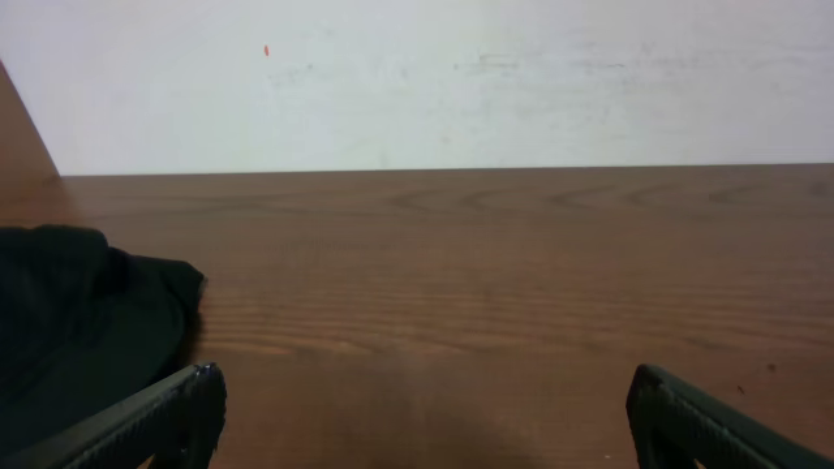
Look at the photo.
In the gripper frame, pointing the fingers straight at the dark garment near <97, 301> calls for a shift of 237mm left and 106mm down.
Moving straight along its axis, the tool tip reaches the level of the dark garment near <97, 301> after 183mm.
